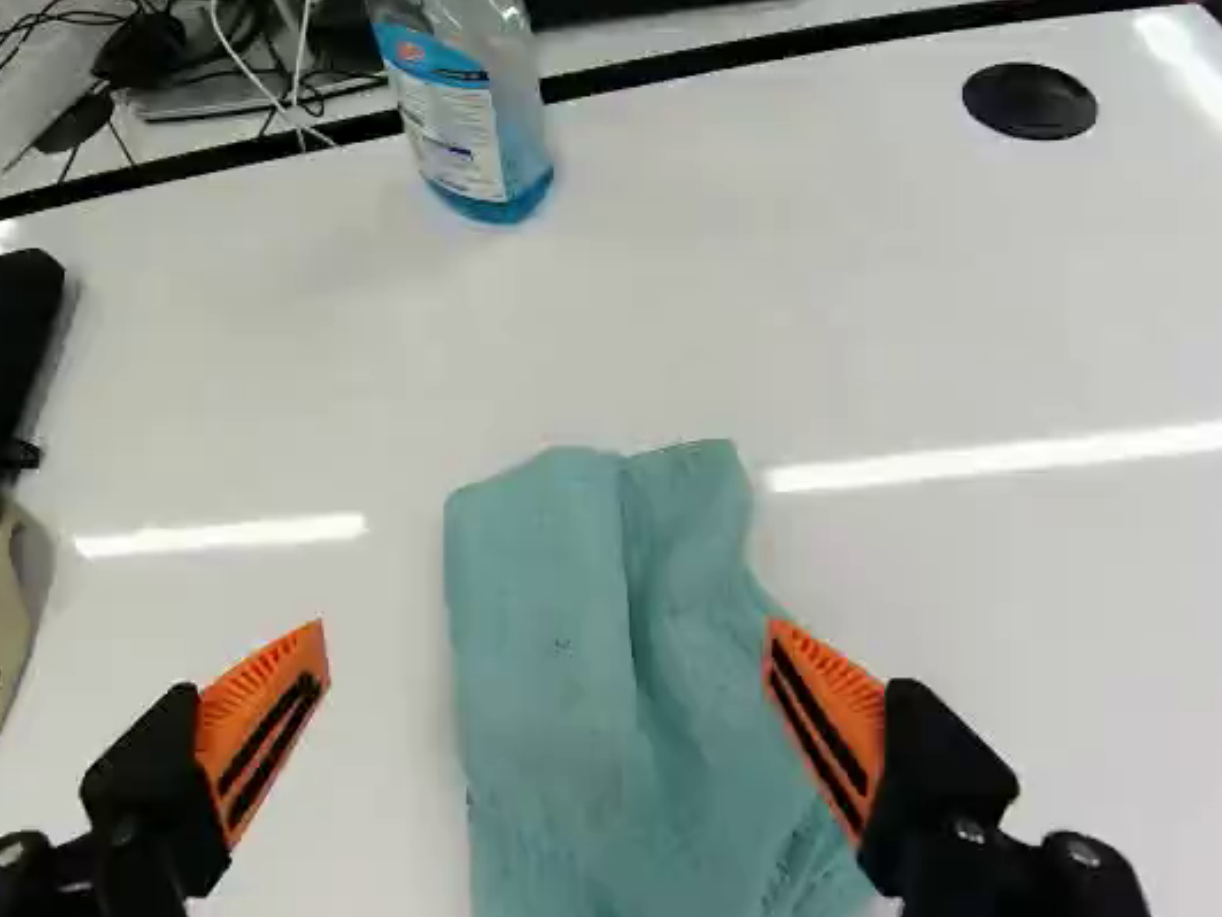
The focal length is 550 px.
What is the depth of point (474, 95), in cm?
32.7
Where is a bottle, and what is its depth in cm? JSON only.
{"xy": [465, 113], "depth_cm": 33.9}
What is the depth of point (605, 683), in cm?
23.7
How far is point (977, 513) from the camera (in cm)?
28.1
